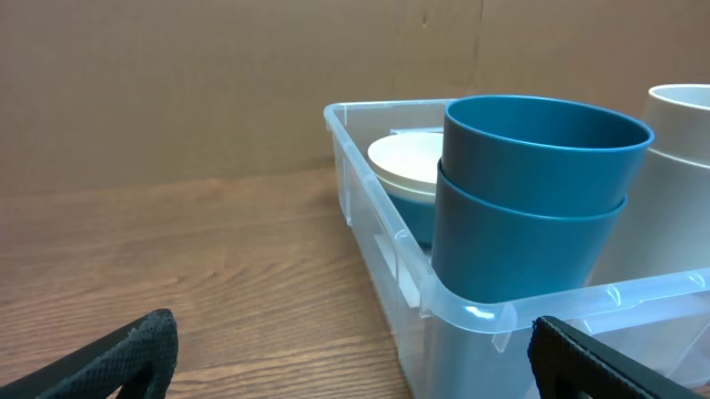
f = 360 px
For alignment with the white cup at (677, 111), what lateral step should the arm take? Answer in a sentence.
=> Seen from the wrist camera, the white cup at (677, 111) is offset from the fingertips by 18.6 cm right.
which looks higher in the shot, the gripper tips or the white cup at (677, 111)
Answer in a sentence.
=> In the shot, the white cup at (677, 111) appears higher than the gripper tips.
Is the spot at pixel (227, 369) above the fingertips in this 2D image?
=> No.
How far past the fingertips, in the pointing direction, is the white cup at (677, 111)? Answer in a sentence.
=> In the pointing direction, the distance still to close between the jaws and the white cup at (677, 111) is 13.8 cm.
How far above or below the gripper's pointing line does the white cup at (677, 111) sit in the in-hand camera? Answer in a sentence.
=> The up/down move of the end effector in its own frame that lines it up with the white cup at (677, 111) is 2.8 cm up.
